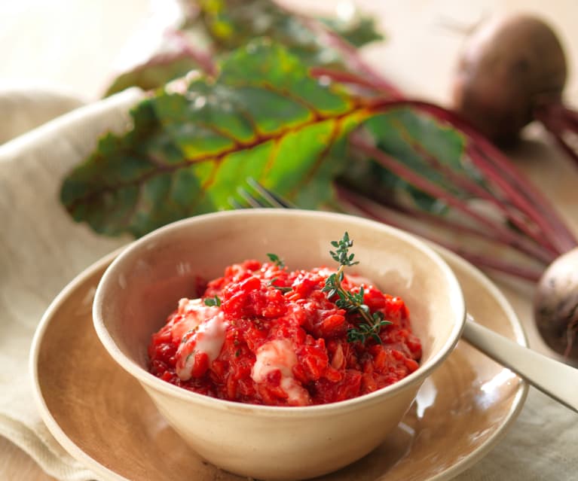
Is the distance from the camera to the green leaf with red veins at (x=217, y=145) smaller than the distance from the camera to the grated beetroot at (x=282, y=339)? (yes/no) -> no
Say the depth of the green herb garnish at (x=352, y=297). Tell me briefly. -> I'd say 38.5cm.
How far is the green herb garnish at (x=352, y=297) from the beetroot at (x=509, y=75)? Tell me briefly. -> I'd say 26.1cm.
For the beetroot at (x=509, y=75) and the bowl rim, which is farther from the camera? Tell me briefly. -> I think the beetroot.
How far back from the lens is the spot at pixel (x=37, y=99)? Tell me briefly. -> It's roughly 57.1cm from the lens.
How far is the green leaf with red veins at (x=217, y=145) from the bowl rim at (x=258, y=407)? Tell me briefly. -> 21.1cm or so.
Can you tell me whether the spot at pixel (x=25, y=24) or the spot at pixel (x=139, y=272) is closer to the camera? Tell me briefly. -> That would be the spot at pixel (x=139, y=272).
